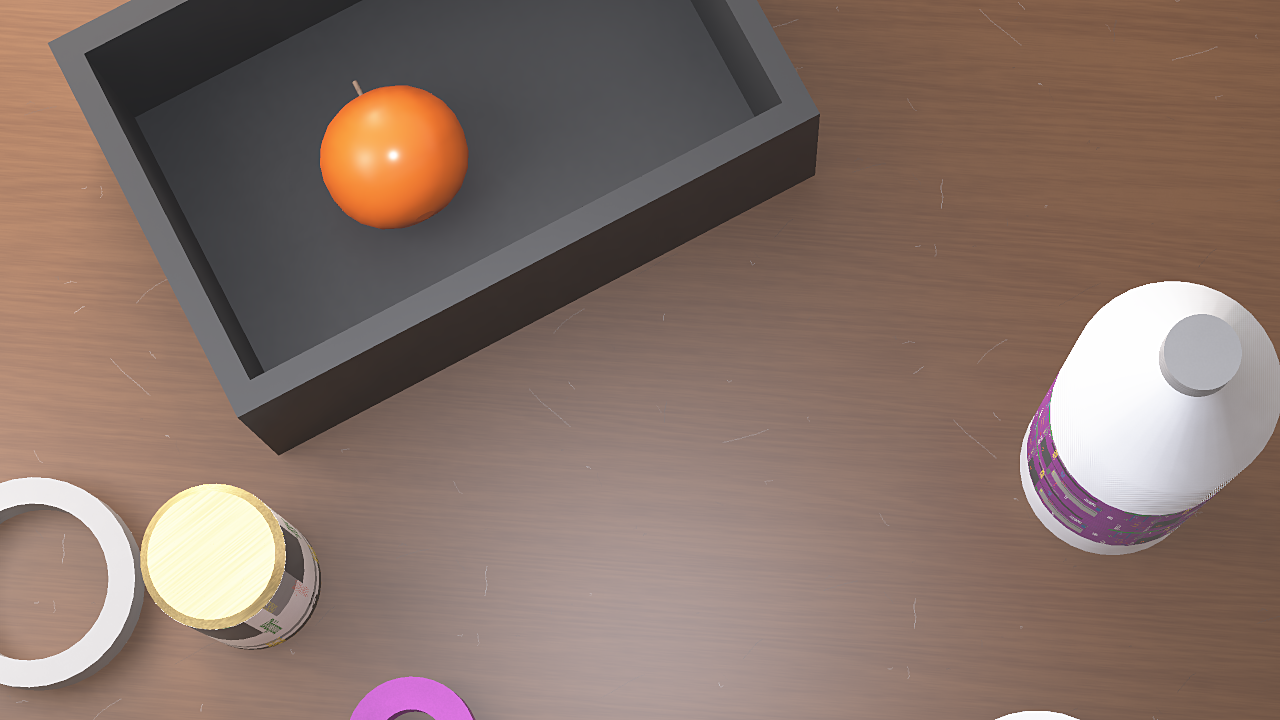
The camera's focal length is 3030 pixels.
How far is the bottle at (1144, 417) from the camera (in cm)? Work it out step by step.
True size: about 8.3 cm
Endpoints: (1061, 368), (1237, 473)
Size in the image = sqrt((1237 - 1061)^2 + (473 - 368)^2) = 205 px
Depth = focal length * true size / size in the image = 3030 * 8.3 / 205 = 122.7 cm
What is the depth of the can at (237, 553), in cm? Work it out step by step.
True size: about 6.4 cm
Endpoints: (199, 631), (263, 503)
Size in the image = sqrt((263 - 199)^2 + (631 - 503)^2) = 143 px
Depth = focal length * true size / size in the image = 3030 * 6.4 / 143 = 135.6 cm
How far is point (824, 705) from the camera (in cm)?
146.1
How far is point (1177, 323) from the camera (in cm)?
117.2
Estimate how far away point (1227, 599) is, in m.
1.46
